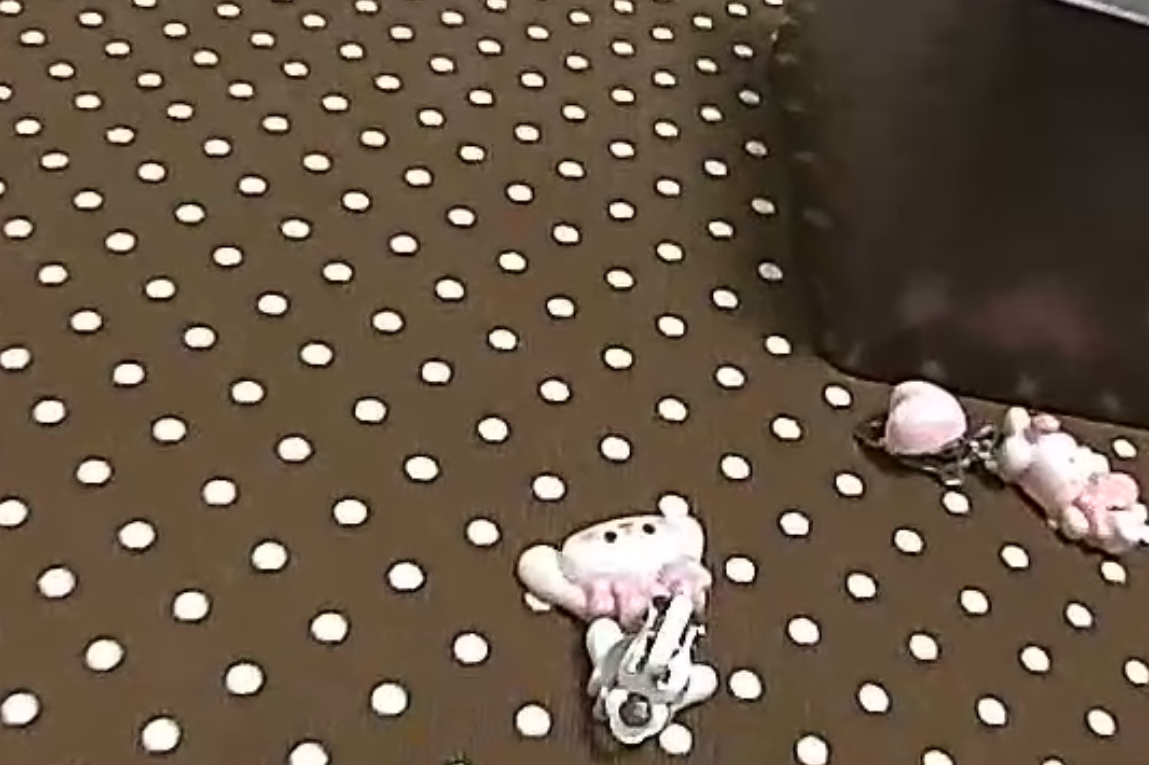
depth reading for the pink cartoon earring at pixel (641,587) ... 15.8 centimetres
